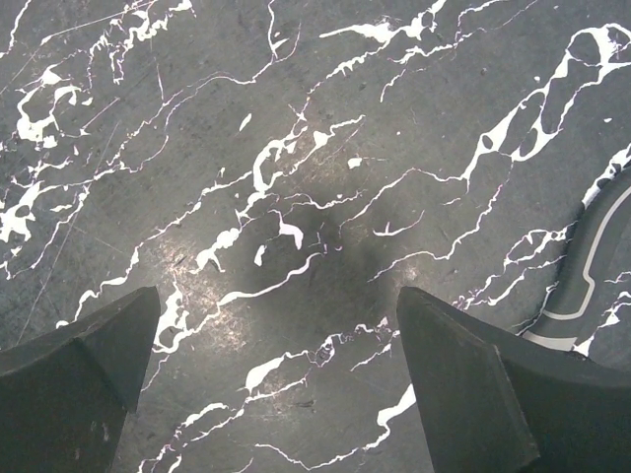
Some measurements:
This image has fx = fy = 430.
How far off is the spot at x=397, y=346 from the spot at x=48, y=314 (cm)? Answer: I'd say 19.3 cm.
Which of these two is further from the camera: the spot at x=407, y=106, the spot at x=448, y=452? Answer: The spot at x=407, y=106 is deeper.
What's the distance from my viewpoint to the spot at x=48, y=314 (cm)? Answer: 22.8 cm from the camera.
Find the depth of the spot at x=397, y=346. In cm, please. Answer: Maybe 22.7 cm.
Kindly provide the distance between the spot at x=407, y=106 and the spot at x=528, y=349. In cm, please. Answer: roughly 15.4 cm
Compare the depth of the spot at x=528, y=349 and the spot at x=335, y=348; which is closer to the camera? Answer: That's the spot at x=528, y=349.
depth from camera for the spot at x=545, y=239
In cm, please. Answer: Its depth is about 22.2 cm.
